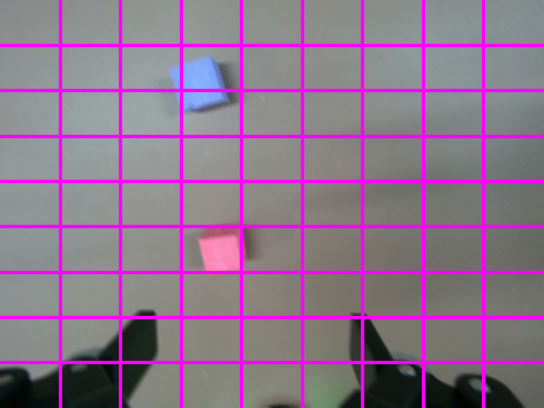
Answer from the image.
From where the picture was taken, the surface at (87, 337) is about 63 centimetres away.
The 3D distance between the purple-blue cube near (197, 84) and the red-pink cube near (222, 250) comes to 25 centimetres.
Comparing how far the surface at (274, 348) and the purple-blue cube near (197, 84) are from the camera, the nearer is the purple-blue cube near (197, 84).
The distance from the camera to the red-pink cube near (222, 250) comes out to 52 centimetres.
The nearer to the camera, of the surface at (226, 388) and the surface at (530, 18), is the surface at (530, 18).
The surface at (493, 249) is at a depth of 58 centimetres.
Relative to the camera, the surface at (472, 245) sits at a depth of 57 centimetres.
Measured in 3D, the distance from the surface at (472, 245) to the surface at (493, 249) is 4 centimetres.
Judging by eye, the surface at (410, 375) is 10 centimetres from the camera.
